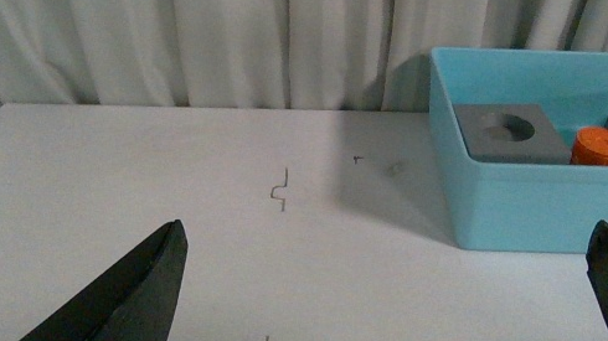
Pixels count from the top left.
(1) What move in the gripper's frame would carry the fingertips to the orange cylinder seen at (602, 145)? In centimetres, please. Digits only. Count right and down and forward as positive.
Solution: [23.9, 17.4, 30.1]
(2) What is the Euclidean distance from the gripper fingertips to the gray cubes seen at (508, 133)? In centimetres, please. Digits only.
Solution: 42.1
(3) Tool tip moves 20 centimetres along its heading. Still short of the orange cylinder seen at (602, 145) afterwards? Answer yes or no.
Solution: yes
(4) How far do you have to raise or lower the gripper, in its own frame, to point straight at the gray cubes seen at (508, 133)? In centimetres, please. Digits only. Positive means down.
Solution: 18.4
